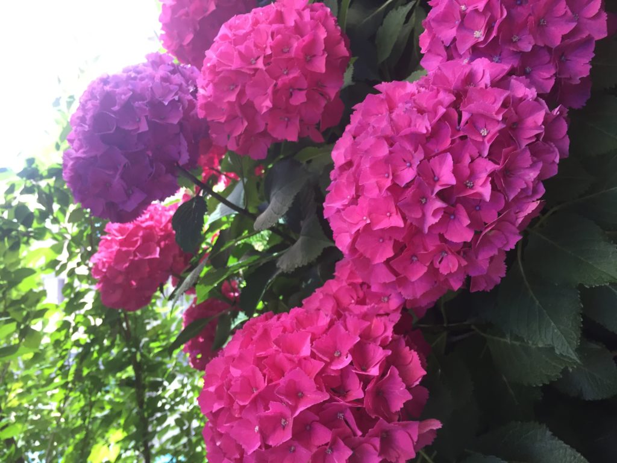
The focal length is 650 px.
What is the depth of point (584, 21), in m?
0.444
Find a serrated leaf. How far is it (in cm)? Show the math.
Position in the image: (538, 311)
Edge pixels: (499, 286), (579, 336)
Span in pixels = √((579 − 499)² + (336 − 286)²) = 94 px
Actual span ≈ 6.8 cm
Depth = focal length × actual span ÷ span in pixels = 650 × 6.8 ÷ 94 = 47.0 cm
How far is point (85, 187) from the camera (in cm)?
57.6
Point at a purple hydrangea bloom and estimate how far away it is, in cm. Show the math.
Position in the image: (134, 138)
Edge pixels: (91, 210), (176, 64)
Span in pixels = √((176 − 91)² + (210 − 64)²) = 169 px
Actual span ≈ 14.8 cm
Depth = focal length × actual span ÷ span in pixels = 650 × 14.8 ÷ 169 = 56.9 cm
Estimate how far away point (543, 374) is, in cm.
48.2
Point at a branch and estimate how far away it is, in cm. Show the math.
Position in the image: (230, 204)
Edge pixels: (177, 166), (294, 242)
Span in pixels = √((294 − 177)² + (242 − 166)²) = 140 px
Actual span ≈ 13.7 cm
Depth = focal length × actual span ÷ span in pixels = 650 × 13.7 ÷ 140 = 63.6 cm
